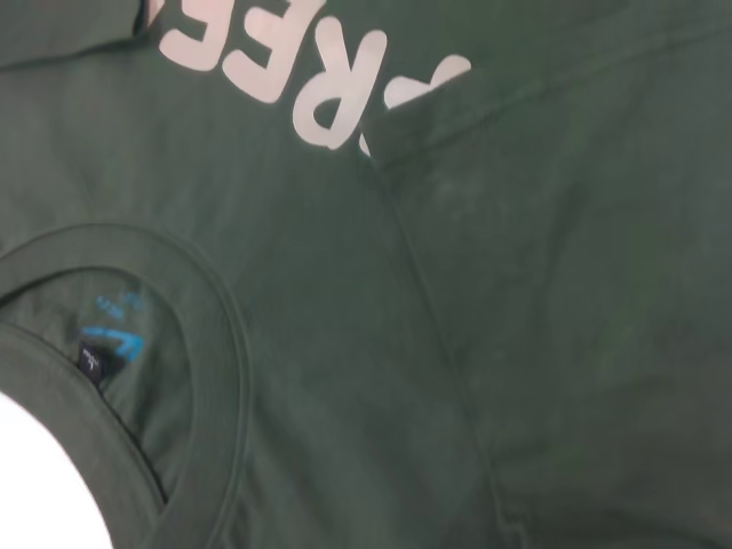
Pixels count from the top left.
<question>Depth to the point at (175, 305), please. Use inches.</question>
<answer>11.4 in</answer>
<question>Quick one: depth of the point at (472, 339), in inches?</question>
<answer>9.7 in</answer>
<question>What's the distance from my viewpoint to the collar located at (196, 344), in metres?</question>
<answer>0.281 m</answer>
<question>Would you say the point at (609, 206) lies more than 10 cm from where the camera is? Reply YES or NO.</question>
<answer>YES</answer>
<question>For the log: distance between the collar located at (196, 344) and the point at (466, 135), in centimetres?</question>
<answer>13.6 cm</answer>
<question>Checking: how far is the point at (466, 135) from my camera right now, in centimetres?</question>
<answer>26.5 cm</answer>
